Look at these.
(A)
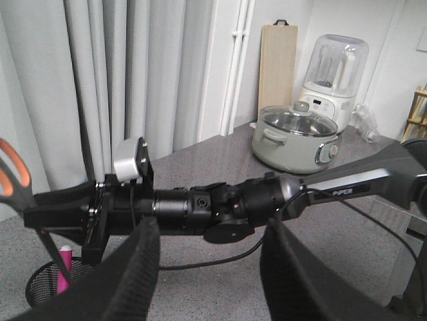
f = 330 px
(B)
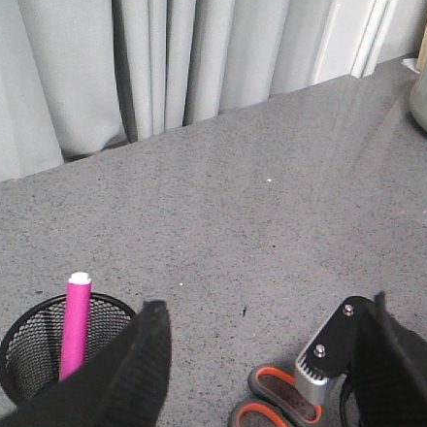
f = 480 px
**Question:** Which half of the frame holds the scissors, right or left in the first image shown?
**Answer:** Left

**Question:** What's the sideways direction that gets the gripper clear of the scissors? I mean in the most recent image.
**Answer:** Left

